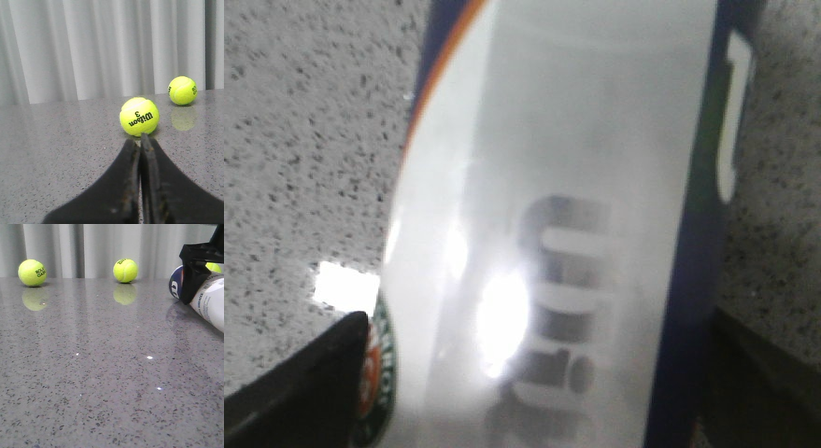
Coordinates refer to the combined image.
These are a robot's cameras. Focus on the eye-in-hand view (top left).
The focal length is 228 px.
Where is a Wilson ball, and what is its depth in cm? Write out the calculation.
Location: (139, 117)
Opposite edges: (133, 135), (145, 98)
Size in the image = √((145 − 133)² + (135 − 98)²) = 39 px
Real size ≈ 6.6 cm
Distance = focal length × real size / size in the image = 228 × 6.6 / 39 = 38.6 cm
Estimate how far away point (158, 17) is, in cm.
61.4
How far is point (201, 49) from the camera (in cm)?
64.2
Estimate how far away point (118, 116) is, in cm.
51.1
